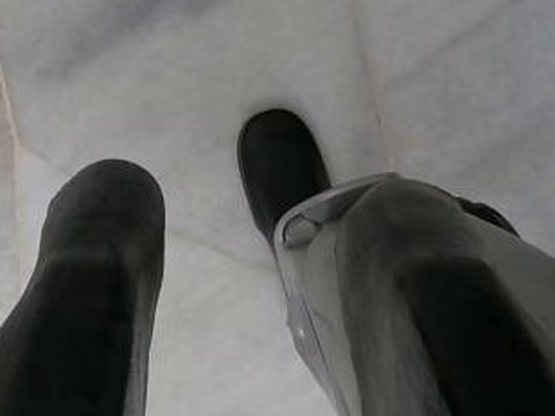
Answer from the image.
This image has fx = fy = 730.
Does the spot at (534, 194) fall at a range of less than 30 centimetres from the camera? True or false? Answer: false
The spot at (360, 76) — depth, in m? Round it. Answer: The spot at (360, 76) sits about 0.65 metres away.
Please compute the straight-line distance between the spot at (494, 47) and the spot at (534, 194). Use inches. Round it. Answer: About 5 inches apart.
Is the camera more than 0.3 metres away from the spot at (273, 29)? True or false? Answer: true
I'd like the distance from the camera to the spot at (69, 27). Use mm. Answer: Looks like 623 millimetres.
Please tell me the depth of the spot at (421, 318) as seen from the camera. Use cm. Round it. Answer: Depth: 7 centimetres.
